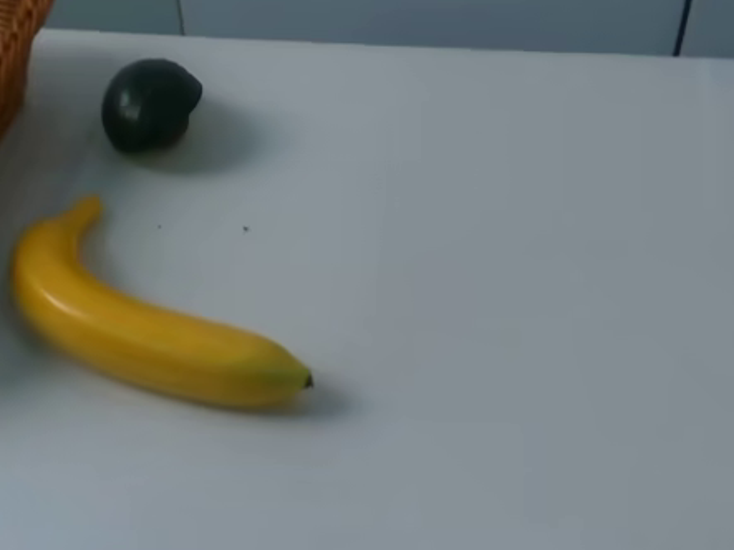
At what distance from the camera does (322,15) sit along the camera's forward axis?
0.80m

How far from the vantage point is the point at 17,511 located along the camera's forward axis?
42.2 cm

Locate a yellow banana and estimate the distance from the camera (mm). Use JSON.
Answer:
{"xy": [143, 325], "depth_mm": 449}

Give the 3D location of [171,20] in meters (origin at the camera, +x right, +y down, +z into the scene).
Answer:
(-0.160, -0.208, 0.825)

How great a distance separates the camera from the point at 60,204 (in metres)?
0.55

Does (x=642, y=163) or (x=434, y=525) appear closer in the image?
(x=434, y=525)

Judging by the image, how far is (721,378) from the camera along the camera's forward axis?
0.48 metres

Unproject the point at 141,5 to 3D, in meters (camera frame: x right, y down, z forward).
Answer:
(-0.183, -0.219, 0.819)

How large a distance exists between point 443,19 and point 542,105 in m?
0.20

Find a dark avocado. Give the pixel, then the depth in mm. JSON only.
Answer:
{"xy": [149, 105], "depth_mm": 571}

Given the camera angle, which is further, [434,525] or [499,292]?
[499,292]

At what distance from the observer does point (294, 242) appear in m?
0.54

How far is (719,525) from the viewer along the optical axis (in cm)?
42.4

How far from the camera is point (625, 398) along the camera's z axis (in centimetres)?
46.7

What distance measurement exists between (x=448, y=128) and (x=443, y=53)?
7.5cm

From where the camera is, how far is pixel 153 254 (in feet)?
1.73

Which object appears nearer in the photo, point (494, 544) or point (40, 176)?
point (494, 544)

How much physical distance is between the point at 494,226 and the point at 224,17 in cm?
37.4

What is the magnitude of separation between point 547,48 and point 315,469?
0.46 metres
